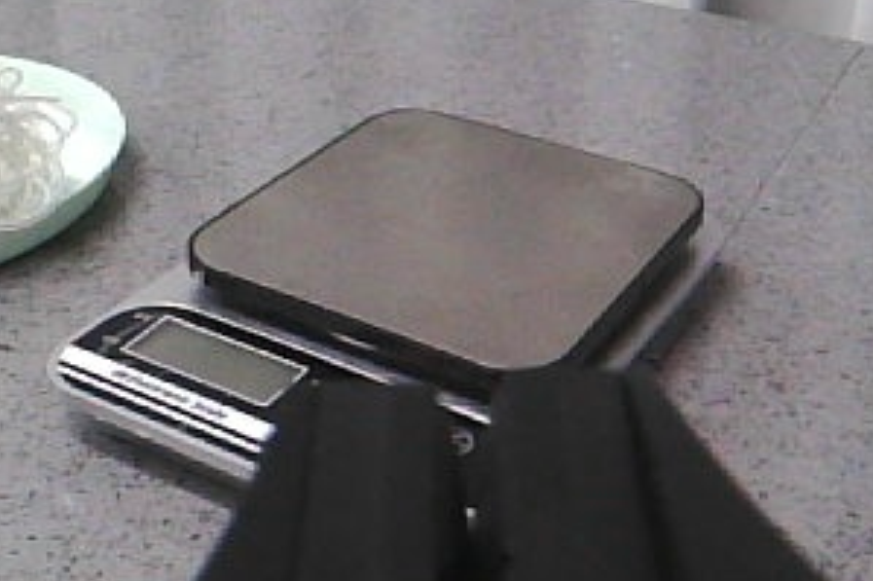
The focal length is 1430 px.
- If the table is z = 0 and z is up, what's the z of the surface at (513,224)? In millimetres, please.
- 37 mm.
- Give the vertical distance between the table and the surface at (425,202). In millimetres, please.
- 38 mm.
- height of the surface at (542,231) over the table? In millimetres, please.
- 37 mm.
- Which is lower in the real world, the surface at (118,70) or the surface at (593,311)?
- The surface at (118,70).
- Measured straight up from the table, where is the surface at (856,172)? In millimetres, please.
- 0 mm.
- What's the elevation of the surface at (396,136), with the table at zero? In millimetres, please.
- 39 mm.
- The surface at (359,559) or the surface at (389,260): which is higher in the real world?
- The surface at (359,559).
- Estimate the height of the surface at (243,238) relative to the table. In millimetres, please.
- 38 mm.
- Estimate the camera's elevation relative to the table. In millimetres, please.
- 266 mm.
